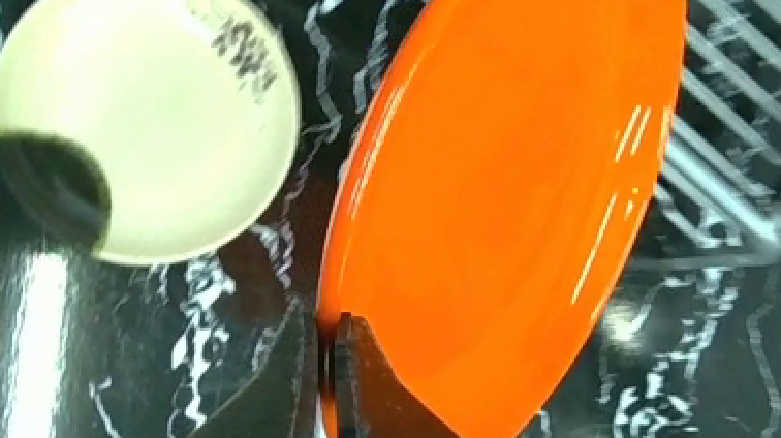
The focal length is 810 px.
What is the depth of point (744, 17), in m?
0.489
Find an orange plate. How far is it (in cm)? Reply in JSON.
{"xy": [496, 186], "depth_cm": 20.0}
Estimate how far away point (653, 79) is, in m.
0.222
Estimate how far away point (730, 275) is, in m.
0.480
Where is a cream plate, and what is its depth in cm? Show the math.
Pixel: (143, 89)
Endpoints: (15, 28), (274, 196)
Apparent size = √((274 − 15)² + (196 − 28)²) = 309 px
True size ≈ 15.1 cm
Distance from the camera = focal length × true size / apparent size = 810 × 15.1 / 309 = 39.6 cm
